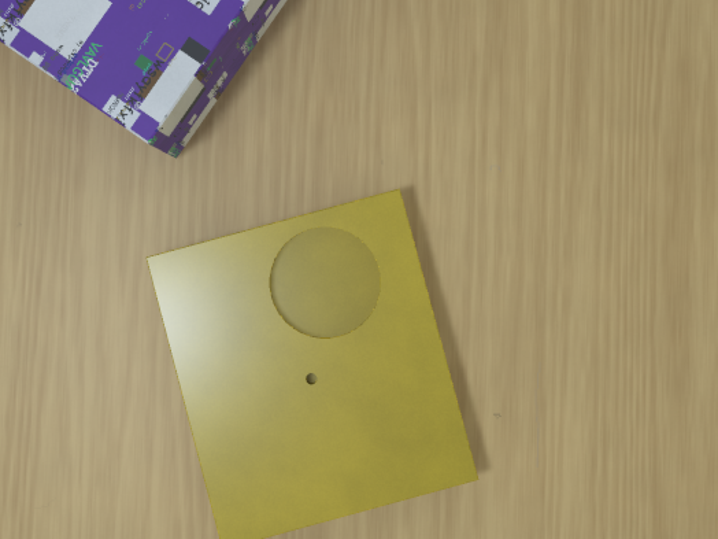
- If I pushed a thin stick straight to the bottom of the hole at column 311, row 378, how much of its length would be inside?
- about 0.3 in
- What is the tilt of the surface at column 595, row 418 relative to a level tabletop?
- about 0 deg
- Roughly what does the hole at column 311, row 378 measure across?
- about 0.2 in
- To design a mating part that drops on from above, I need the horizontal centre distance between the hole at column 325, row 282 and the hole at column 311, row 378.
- about 1.6 in
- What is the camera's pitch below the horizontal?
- about 89 deg
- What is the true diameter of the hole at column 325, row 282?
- about 1.8 in
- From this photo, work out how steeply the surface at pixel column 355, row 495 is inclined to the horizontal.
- about 0 deg
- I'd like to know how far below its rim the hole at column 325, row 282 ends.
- about 0.2 in
